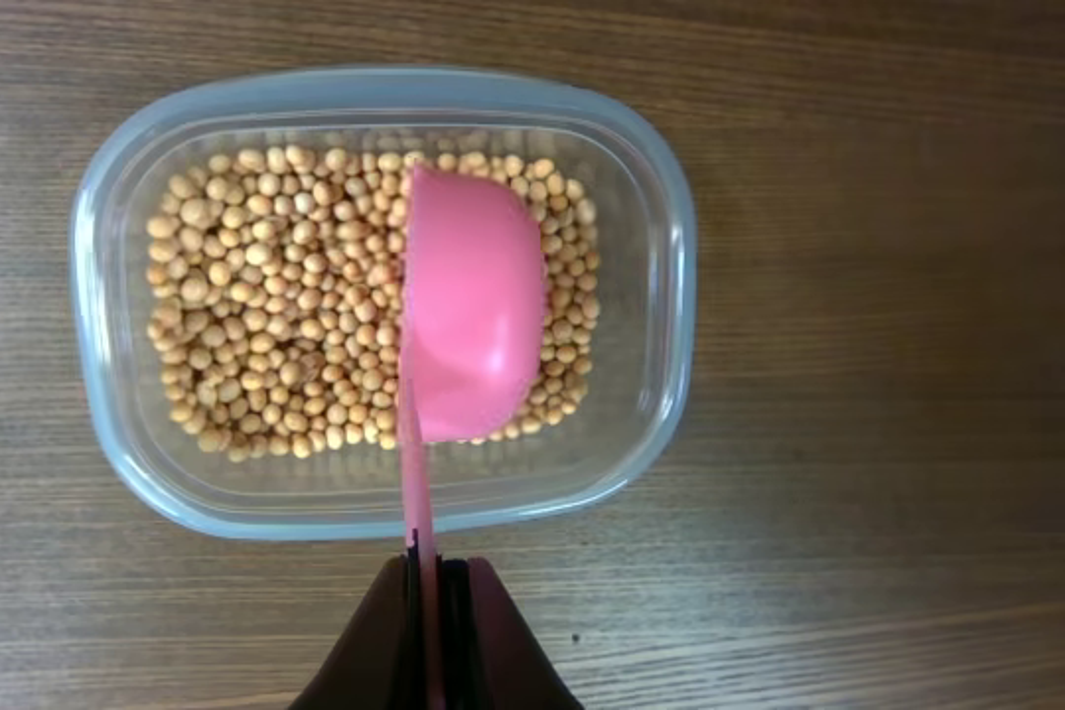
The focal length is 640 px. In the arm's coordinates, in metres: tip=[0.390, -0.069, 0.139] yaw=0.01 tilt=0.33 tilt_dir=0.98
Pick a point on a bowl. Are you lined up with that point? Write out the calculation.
Bowl: at (324, 496)
Going straight down, the gripper lands at: (371, 402)
Offset right in the picture ~ -0.016 m
Offset up in the picture ~ -0.019 m
Picture right, in the arm's axes = (cos(yaw), sin(yaw)) = (cos(0.01), sin(0.01)) = (1.000, 0.010)
Picture up, in the arm's axes = (-sin(yaw), cos(yaw)) = (-0.010, 1.000)
Move = offset right * picture right + offset up * picture up = -0.016 * (1.000, 0.010) + (-0.019) * (-0.010, 1.000) = (-0.016, -0.019) m
Goal = tip + move = (0.390, -0.069) + (-0.016, -0.019) = (0.374, -0.088) m
Length of the move = sqrt((-0.016)**2 + (-0.019)**2) = 0.025 m
Lined up (within 0.02 m)? 0.025 >= 0.02, so no
